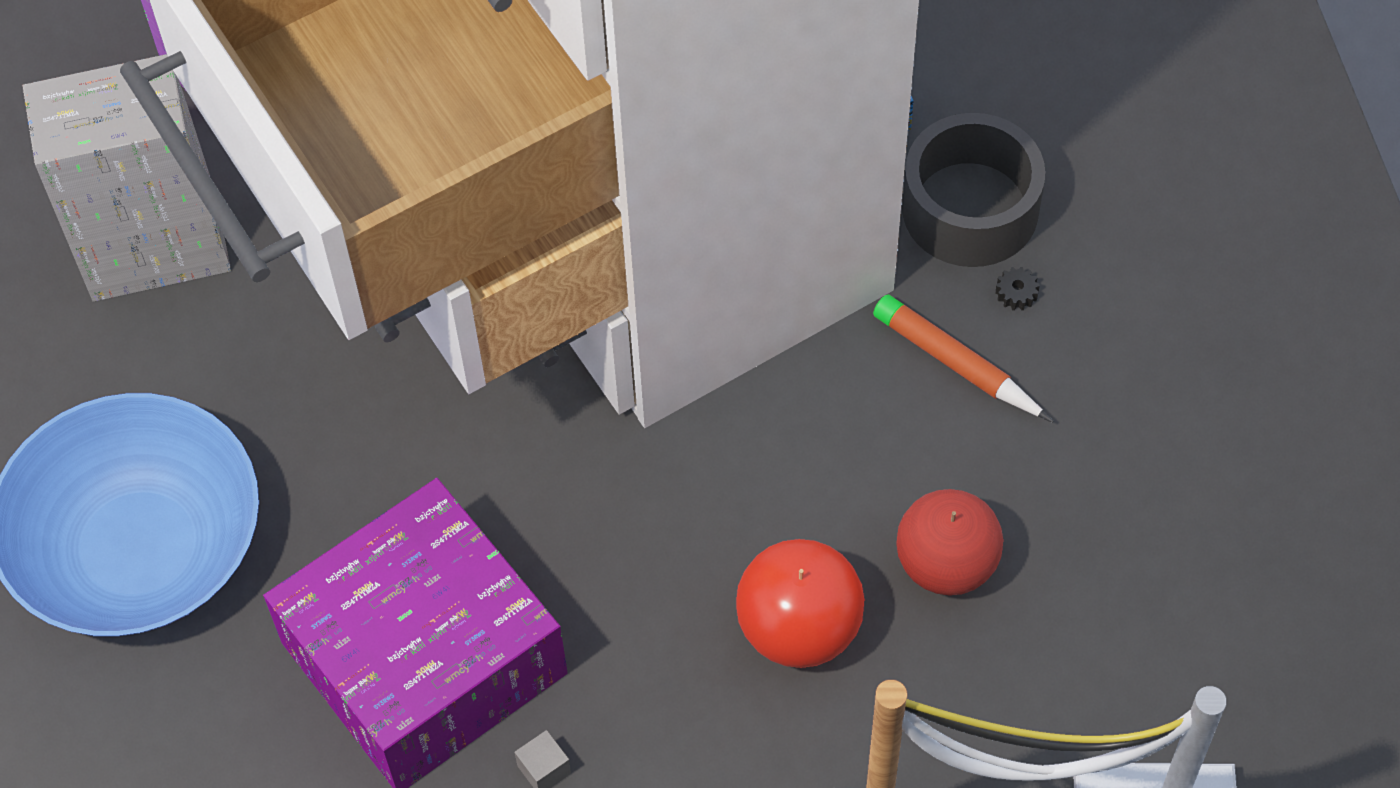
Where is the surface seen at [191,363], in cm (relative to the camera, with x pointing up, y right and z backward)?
(2.0, -34.2, -179.0)

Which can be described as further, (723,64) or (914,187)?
(914,187)

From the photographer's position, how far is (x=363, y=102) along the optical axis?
157.4cm

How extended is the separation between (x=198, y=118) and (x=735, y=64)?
1.836 ft

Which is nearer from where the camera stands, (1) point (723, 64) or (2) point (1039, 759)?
(1) point (723, 64)

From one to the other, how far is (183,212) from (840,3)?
506 millimetres

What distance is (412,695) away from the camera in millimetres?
1590

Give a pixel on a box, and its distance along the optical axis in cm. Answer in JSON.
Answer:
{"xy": [121, 182], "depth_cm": 170.7}

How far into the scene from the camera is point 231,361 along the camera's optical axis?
1.79 m

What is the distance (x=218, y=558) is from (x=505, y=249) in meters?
0.33

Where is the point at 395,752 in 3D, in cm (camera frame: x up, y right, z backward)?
(-21.3, -18.1, -158.7)

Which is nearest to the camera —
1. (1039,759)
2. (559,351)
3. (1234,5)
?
(1039,759)

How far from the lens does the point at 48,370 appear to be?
5.872 feet

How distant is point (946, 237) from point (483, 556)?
395 millimetres

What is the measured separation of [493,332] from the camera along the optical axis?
62.33 inches

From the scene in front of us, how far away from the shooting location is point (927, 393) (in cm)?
176.9

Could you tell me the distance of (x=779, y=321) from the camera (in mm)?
1748

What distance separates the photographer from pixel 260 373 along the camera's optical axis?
5.858 ft
